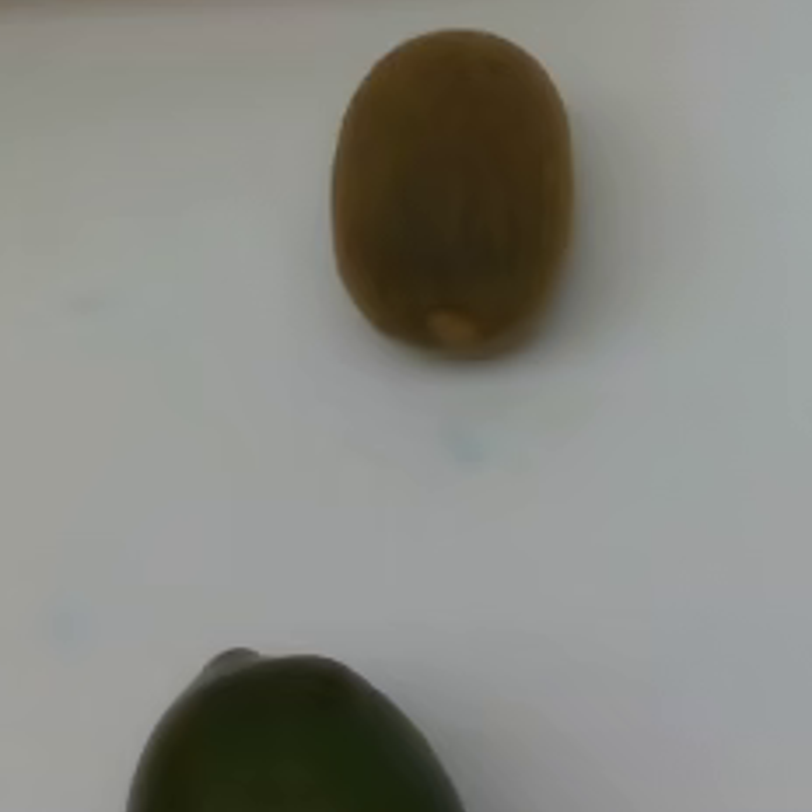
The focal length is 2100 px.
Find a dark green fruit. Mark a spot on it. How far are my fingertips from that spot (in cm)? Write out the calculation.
Where the fingertips would meet: pixel (501, 636), depth ≈ 12.0 cm
Dark green fruit: pixel (292, 799), depth ≈ 34.4 cm
Forward = object depth − fingertip depth = 34.4 − 12.0 = 22.4 cm
Right of the fingertips ≈ -2.5 cm
Down from the fingertips ≈ 8.4 cm
Total distance = √(forward² + right² + down²) = √(22.4² + (-2.5)² + 8.4²) = 24.1 cm
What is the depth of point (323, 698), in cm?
36.5
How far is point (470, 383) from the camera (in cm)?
45.7
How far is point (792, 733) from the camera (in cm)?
39.3
